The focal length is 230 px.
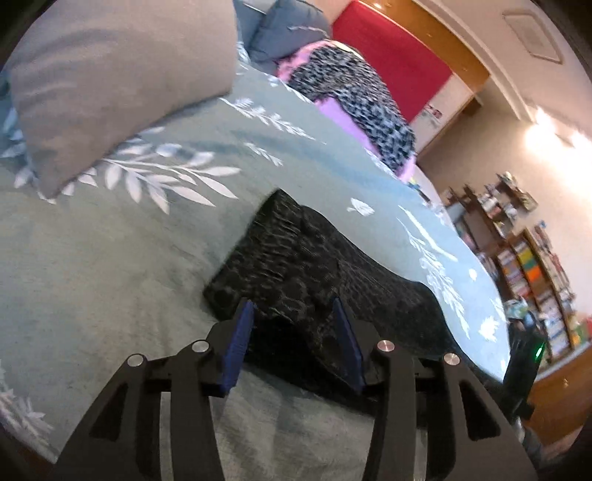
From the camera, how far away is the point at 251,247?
0.649ft

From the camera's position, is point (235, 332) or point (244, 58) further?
point (244, 58)

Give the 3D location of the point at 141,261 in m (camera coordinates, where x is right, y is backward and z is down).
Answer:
(-0.123, -0.155, 0.013)

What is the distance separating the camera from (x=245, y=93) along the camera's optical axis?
1.432ft

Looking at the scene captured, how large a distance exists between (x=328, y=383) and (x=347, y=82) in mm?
1123

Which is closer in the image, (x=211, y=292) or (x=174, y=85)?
(x=211, y=292)

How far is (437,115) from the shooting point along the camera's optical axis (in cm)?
284.0

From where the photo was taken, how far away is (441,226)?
2.259 ft

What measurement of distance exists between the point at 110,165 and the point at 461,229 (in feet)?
12.842

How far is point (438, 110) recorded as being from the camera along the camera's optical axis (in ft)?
9.001

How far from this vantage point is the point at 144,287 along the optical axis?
145 millimetres

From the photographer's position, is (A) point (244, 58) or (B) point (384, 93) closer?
(A) point (244, 58)

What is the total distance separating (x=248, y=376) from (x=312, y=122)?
557 mm

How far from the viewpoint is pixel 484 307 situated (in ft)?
2.044

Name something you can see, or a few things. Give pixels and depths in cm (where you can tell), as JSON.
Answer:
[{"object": "dark patterned pants", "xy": [318, 273]}, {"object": "teal bedspread", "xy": [110, 266], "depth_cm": 13.4}, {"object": "grey-brown pillow", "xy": [110, 74]}]

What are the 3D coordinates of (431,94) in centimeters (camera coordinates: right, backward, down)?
(199.2, -230.4, -217.8)

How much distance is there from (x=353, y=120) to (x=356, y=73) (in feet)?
1.199

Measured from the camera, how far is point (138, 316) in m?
0.130
